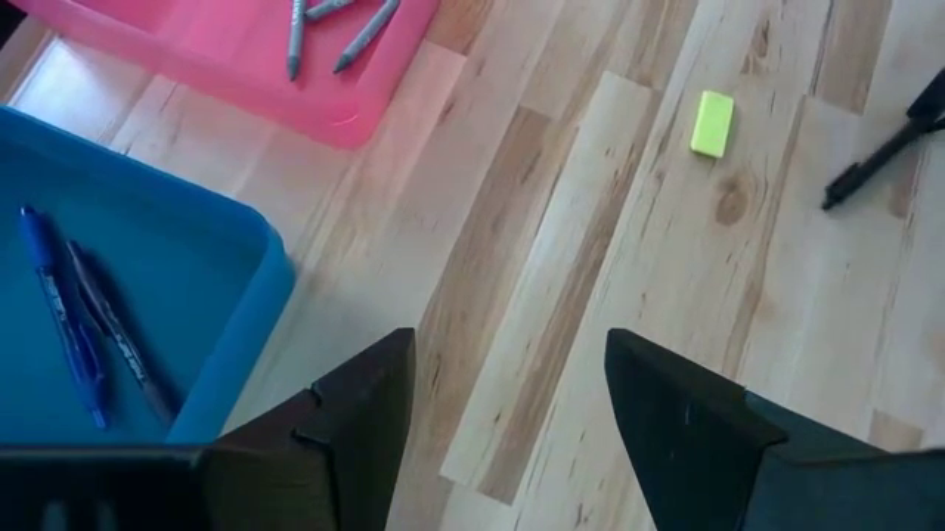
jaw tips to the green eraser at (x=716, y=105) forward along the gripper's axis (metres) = 0.245
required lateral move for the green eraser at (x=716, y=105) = right
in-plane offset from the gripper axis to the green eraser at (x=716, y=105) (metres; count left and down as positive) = [-0.152, -0.051]
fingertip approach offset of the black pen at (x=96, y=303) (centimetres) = 15.0
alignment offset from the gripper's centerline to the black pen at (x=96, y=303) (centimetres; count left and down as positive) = [22.7, 5.5]
